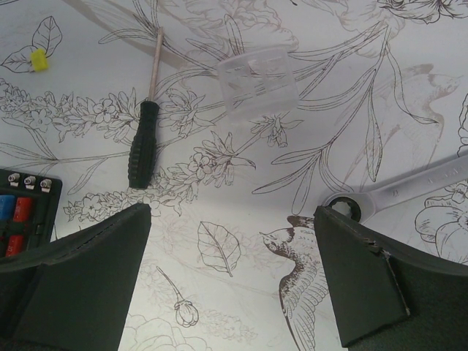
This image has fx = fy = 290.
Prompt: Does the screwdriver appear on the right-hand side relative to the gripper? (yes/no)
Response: No

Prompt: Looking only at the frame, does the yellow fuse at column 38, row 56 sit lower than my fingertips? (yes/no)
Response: No

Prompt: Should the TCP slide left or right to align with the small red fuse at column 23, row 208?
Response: Left

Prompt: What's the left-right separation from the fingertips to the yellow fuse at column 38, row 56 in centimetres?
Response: Left: 18.0 cm

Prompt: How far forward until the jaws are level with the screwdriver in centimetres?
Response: 7.7 cm

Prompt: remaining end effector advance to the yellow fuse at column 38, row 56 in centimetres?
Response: 17.4 cm

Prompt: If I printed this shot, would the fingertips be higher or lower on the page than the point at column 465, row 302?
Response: Higher

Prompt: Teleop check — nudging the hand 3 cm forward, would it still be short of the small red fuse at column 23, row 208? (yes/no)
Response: Yes

